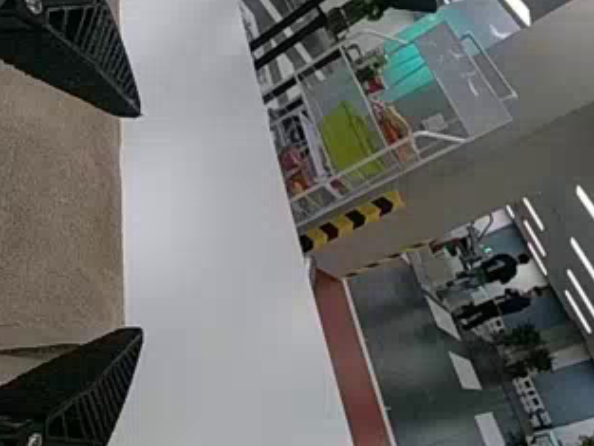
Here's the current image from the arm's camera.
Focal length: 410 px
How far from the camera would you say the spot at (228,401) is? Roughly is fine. 41 cm
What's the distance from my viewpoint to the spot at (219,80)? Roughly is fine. 77 cm
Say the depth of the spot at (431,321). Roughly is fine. 617 cm
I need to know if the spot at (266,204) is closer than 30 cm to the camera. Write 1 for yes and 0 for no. 0
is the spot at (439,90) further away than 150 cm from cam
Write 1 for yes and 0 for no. 1
